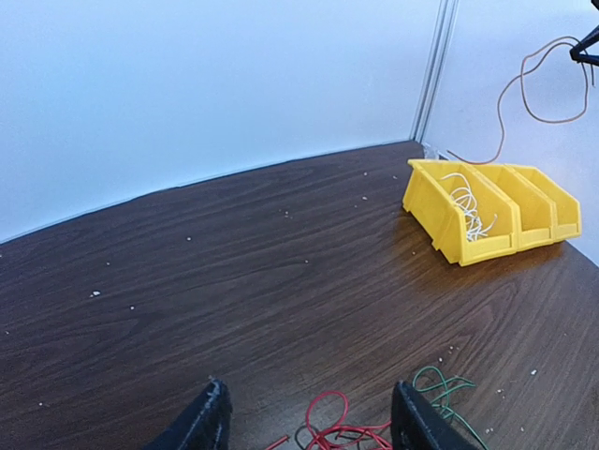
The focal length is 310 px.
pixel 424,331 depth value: 313 mm
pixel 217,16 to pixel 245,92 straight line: 139 mm
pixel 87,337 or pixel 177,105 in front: pixel 87,337
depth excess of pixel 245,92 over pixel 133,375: 243 mm
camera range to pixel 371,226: 449 mm
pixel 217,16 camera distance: 379 mm
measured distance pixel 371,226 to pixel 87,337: 389 mm
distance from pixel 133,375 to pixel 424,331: 296 mm
